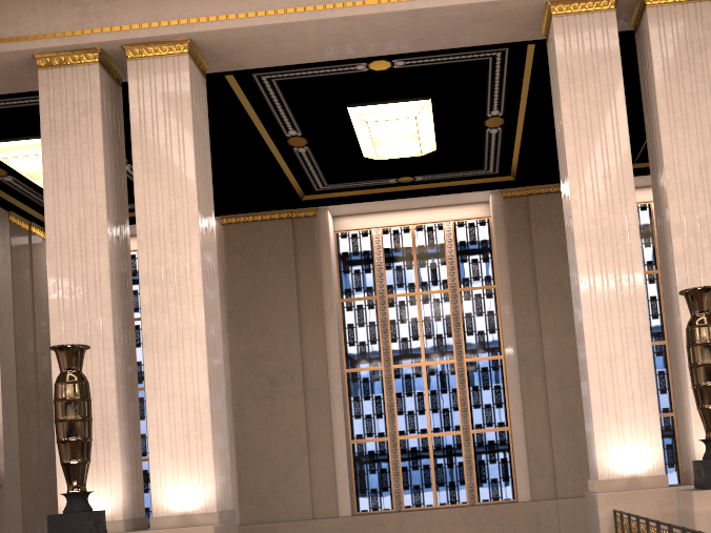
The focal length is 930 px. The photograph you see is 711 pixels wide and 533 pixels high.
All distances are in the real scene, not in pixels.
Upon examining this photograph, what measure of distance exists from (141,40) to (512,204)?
814cm

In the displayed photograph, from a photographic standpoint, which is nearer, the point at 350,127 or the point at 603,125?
the point at 603,125

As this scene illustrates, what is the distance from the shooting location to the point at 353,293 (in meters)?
17.7

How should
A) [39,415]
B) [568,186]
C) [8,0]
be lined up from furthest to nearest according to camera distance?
[39,415]
[8,0]
[568,186]

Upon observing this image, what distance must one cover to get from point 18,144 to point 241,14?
15.8 ft

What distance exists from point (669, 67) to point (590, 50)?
2.87ft

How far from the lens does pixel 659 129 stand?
10.1m

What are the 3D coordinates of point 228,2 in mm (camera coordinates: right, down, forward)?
(-1372, -2867, 10824)

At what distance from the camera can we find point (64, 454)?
8.68 m

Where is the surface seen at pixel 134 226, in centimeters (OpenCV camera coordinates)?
(-409, -70, 1785)

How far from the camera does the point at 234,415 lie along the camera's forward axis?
55.0ft

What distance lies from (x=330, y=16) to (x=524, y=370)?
7.98 metres

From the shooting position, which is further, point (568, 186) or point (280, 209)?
point (280, 209)

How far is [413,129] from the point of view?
13850mm

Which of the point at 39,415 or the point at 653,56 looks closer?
the point at 653,56

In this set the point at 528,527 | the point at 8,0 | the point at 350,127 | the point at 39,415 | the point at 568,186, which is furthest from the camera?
the point at 39,415

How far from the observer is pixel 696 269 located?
31.8ft

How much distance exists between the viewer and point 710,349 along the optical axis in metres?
8.13

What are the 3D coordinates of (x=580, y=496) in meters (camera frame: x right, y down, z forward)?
(3.93, 4.02, 15.68)

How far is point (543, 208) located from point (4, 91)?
9128 mm

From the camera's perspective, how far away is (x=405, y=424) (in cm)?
1699

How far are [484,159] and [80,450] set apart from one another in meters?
9.27

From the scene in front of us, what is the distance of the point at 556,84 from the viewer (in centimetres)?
1052
